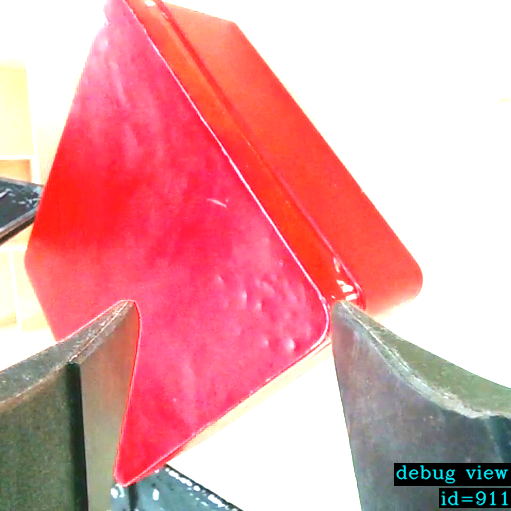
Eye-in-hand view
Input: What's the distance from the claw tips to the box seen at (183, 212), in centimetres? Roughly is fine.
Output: 8 centimetres
